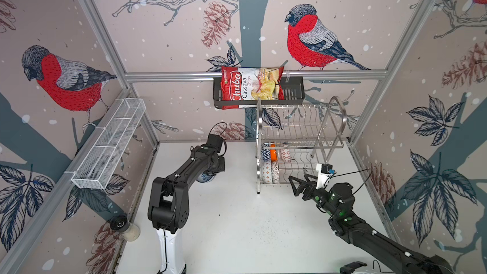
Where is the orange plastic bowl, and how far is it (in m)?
(274, 156), 1.013 m
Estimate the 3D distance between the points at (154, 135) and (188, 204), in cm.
81.3
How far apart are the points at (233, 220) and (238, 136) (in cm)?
55.5
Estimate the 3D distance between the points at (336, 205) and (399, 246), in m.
0.186
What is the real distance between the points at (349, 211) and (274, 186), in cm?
37.1
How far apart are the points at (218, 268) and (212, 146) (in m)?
0.475
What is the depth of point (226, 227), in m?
0.891
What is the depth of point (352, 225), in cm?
61.0
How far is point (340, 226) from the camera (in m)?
0.633
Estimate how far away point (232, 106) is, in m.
0.924
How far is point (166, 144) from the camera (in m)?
1.277
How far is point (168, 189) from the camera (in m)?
0.578
